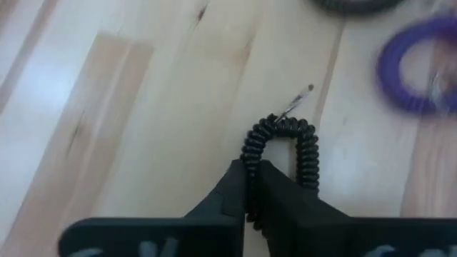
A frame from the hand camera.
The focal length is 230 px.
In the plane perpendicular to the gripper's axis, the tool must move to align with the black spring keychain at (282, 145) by 15 mm to the right and 11 mm up.
